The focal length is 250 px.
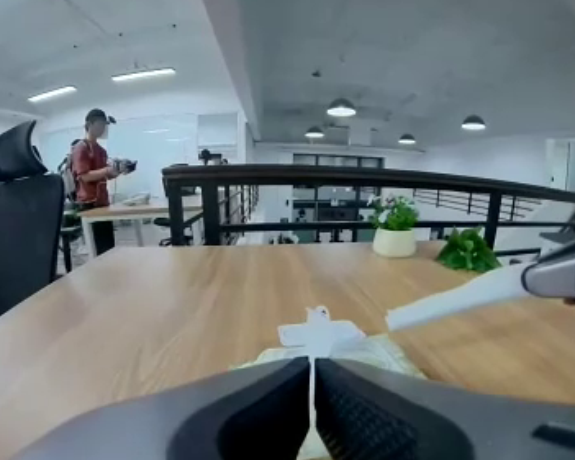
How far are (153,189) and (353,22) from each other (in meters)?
4.711

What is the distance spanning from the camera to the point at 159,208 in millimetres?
1826

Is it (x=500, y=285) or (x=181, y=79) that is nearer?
(x=500, y=285)

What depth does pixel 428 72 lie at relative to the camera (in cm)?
388.5

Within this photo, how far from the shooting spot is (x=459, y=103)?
4.655m

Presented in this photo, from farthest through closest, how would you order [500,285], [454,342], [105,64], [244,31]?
[105,64] → [244,31] → [454,342] → [500,285]

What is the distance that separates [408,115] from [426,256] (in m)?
6.397

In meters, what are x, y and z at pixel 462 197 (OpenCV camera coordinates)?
(4.559, -0.897, 5.565)

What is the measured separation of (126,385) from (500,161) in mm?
6667

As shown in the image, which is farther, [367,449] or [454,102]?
[454,102]

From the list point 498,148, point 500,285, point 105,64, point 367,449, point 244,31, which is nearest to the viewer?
point 367,449

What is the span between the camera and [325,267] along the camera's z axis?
595 millimetres

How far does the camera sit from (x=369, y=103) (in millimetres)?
5418

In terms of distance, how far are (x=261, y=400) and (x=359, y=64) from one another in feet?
16.876

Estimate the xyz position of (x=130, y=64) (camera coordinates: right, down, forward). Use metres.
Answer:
(-3.022, -3.135, 3.853)

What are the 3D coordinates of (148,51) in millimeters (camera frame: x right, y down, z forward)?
(-2591, -3263, 3726)

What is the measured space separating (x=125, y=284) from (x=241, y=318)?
1.013ft

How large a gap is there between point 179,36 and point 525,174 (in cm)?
721.0

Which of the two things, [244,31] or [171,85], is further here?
[171,85]

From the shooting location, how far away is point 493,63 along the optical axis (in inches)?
121.10

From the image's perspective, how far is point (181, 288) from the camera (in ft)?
1.593

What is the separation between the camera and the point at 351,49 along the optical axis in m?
3.562

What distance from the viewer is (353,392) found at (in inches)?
2.90
